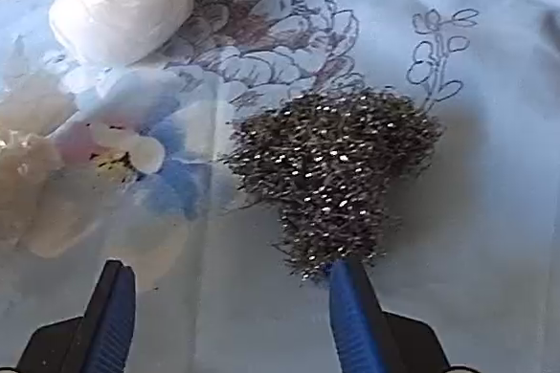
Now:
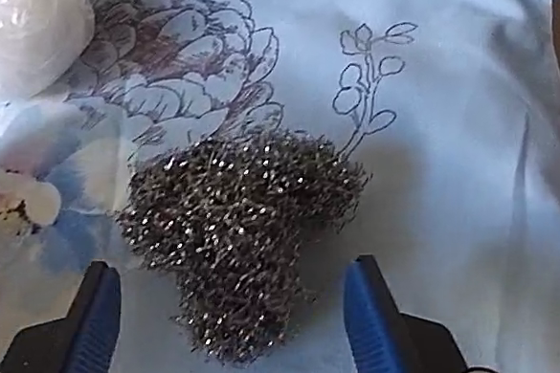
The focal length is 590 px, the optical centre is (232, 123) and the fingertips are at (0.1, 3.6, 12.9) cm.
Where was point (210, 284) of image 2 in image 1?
[318, 205]
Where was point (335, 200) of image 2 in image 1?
[415, 147]
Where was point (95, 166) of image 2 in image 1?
[194, 124]
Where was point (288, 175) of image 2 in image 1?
[380, 120]
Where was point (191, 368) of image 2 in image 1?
[288, 290]
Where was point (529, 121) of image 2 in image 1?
out of view
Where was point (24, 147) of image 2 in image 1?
[125, 107]
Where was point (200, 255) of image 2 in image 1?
[309, 181]
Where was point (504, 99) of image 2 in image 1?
[554, 73]
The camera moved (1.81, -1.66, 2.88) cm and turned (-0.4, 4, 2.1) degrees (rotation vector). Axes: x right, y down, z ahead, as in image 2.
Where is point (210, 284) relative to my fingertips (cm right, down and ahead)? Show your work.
In image 1: (318, 205)
Lens distortion: small
Corrected for the turn = (318, 205) rotated by (0.4, -4, -2.1) degrees = (279, 198)
Disparity in y = 198 − 284 = -86 px
Pixels from centre = 198 − 123 = 75 px
Depth = (focal length × move down − pixels from centre × move ahead) / disparity = (590 × (-1.66) − 75 × 2.88) / (-86) = (-979.4 − 216) / (-86) = -1195.4 / (-86) = 13.9 cm
Right of the camera ≈ -0.5 cm
Down from the camera ≈ 4.0 cm
Offset = (right, down, depth) − fingertips = (-0.5, 4.0, 13.9) − (0.1, 3.6, 12.9) = (-0.6, 0.4, 1.0) cm
Would the fingertips close on that exact spot? maybe
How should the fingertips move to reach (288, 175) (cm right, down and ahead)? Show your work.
In image 1: (380, 120)
Lens distortion: small
Corrected for the turn = (380, 120) rotated by (0.4, -4, -2.1) degrees = (337, 111)
Disparity in y = 111 − 175 = -64 px
Pixels from centre = 111 − 123 = -12 px
Depth = (focal length × move down − pixels from centre × move ahead) / disparity = (590 × (-1.66) − (-12) × 2.88) / (-64) = (-979.4 − (-34.56)) / (-64) = -944.84 / (-64) = 14.8 cm
Right of the camera = (x − centre x) × depth / focal length = (288 − 232) × 14.8 / 590 = 1.4 cm
Down from the camera = (y − centre y) × depth / focal length = (175 − 123) × 14.8 / 590 = 1.3 cm
Offset = (right, down, depth) − fingertips = (1.4, 1.3, 14.8) − (0.1, 3.6, 12.9) = (1.3, -2.3, 1.9) cm
Would the fingertips close on that exact spot? no
